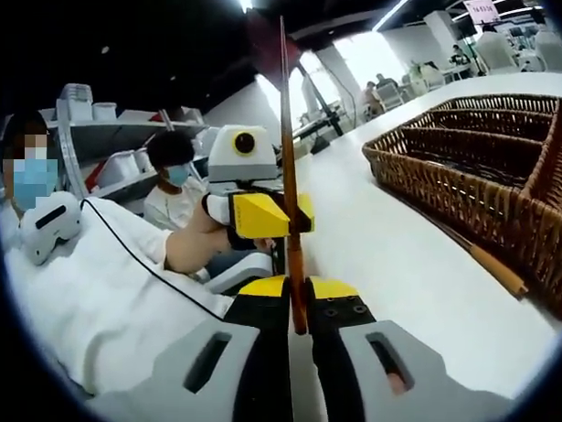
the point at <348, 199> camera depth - 26.5 cm
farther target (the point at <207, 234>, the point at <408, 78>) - The point at <408, 78>
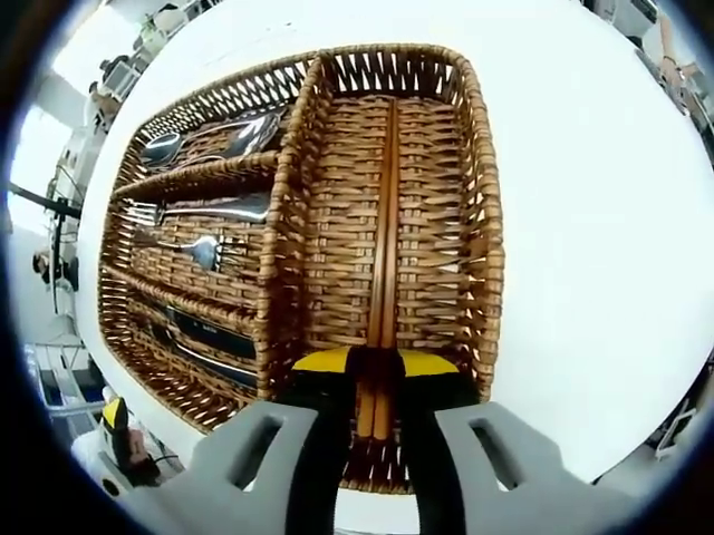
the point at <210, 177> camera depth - 12.5 cm
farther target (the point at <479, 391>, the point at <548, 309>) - The point at <548, 309>
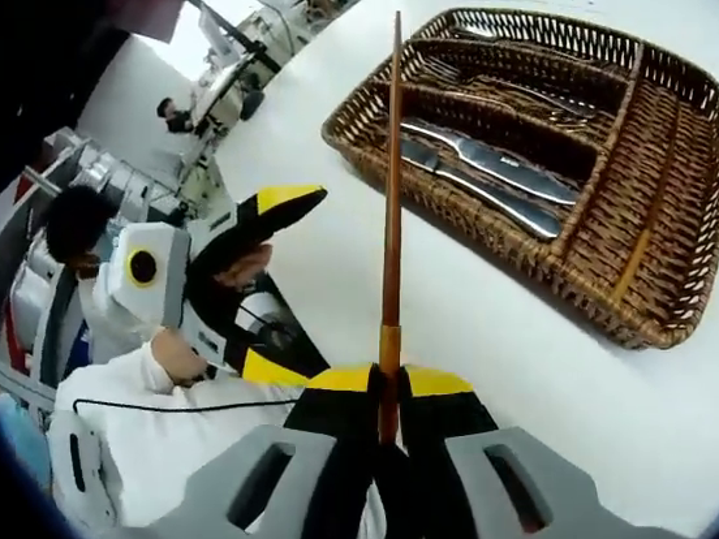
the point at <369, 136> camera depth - 28.2 cm
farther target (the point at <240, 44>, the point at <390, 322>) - The point at <240, 44>
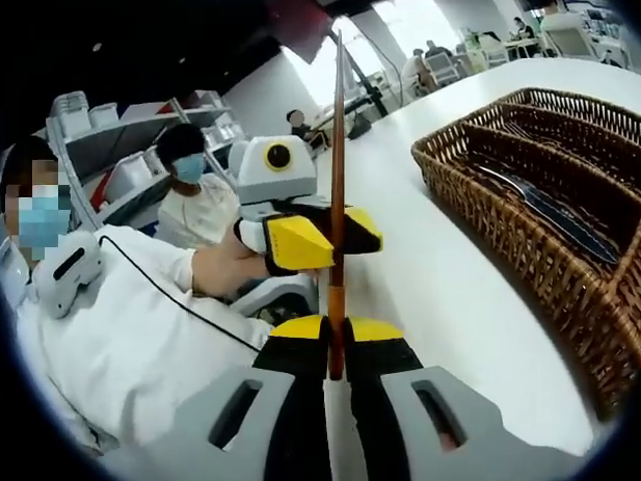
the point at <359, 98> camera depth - 75.1 cm
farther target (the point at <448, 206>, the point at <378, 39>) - The point at <378, 39>
